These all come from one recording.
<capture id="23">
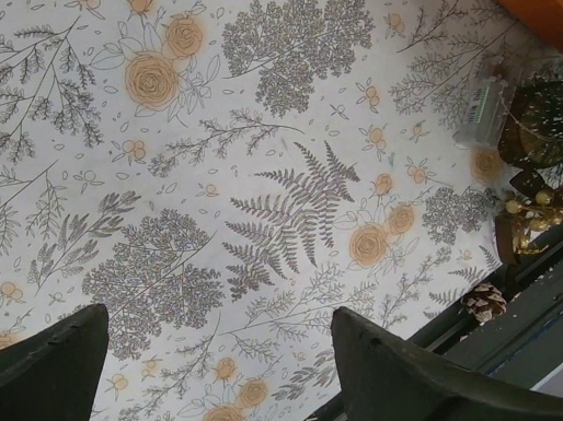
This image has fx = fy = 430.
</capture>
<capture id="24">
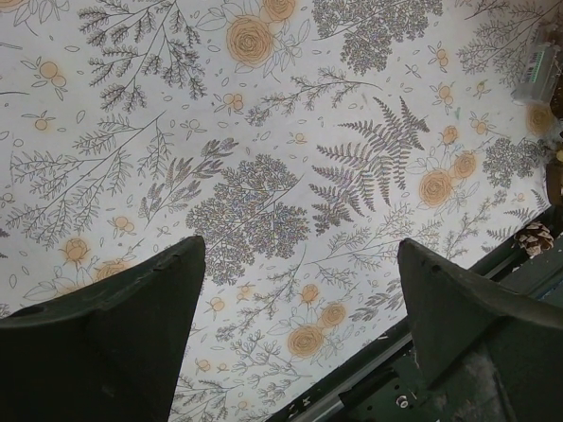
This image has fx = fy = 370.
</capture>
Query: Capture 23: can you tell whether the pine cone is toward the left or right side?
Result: right
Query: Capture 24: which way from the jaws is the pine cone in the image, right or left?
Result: right
